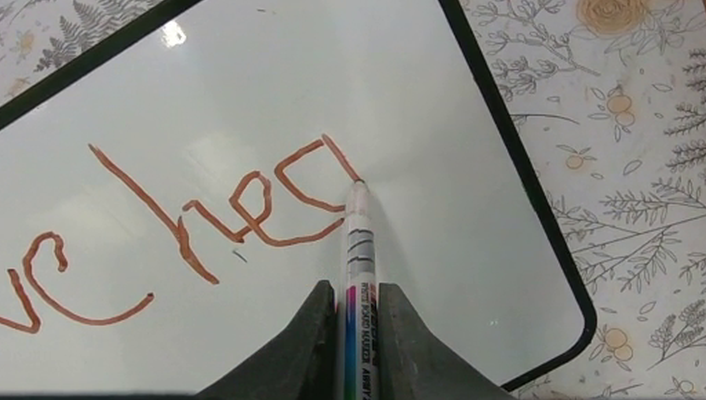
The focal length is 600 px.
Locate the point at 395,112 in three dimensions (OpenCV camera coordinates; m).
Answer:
(0.013, -0.028, 0.191)

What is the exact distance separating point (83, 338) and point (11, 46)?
388mm

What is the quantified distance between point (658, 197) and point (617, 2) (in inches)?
4.98

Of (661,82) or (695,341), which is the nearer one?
(695,341)

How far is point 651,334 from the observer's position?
283mm

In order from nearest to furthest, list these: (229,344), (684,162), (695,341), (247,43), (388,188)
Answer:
(247,43), (388,188), (229,344), (695,341), (684,162)

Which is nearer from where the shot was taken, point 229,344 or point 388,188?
point 388,188

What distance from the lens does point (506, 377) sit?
24.9cm

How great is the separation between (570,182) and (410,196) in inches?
6.07

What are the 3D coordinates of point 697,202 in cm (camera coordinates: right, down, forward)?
(17.5, 0.1, 29.9)

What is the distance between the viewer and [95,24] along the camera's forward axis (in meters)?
0.49

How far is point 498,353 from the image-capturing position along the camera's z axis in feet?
0.79

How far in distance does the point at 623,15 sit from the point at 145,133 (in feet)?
0.95

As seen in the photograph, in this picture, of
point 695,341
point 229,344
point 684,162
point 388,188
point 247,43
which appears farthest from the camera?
point 684,162

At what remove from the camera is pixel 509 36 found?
36.8 cm

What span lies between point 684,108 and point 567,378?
0.16 meters

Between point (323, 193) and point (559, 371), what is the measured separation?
0.17 metres

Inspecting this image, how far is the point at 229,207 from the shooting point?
0.20m

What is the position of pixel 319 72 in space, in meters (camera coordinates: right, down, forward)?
(-0.010, -0.039, 0.186)

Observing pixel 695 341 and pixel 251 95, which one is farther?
pixel 695 341

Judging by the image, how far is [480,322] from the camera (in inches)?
9.11

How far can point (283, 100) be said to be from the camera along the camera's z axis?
0.622 ft

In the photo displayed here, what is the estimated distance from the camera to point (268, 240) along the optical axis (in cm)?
21.1
